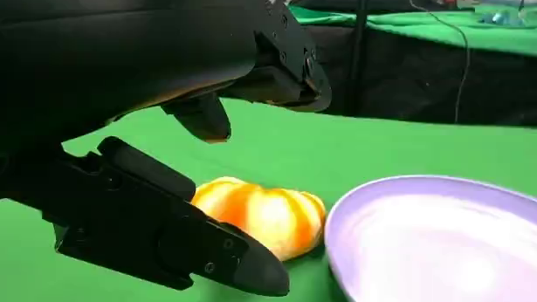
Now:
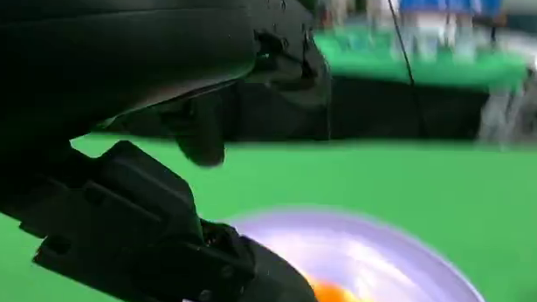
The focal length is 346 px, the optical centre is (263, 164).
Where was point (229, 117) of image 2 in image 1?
[350, 92]
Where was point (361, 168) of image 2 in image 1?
[506, 149]
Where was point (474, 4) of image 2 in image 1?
out of view
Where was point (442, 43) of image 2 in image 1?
out of view
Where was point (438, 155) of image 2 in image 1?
out of view
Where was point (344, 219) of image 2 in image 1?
[495, 191]
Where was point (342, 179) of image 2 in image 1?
[485, 157]
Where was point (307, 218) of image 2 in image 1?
[454, 186]
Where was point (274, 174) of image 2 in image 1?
[409, 145]
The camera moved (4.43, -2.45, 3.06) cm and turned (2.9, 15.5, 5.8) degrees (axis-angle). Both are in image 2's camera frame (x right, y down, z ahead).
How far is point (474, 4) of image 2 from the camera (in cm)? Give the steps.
Same point in image 1: out of view, so can't triangulate
Estimated depth ≈ 79.0 cm
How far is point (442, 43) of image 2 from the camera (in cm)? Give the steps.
Same point in image 1: out of view, so can't triangulate
Estimated depth ≈ 84.8 cm
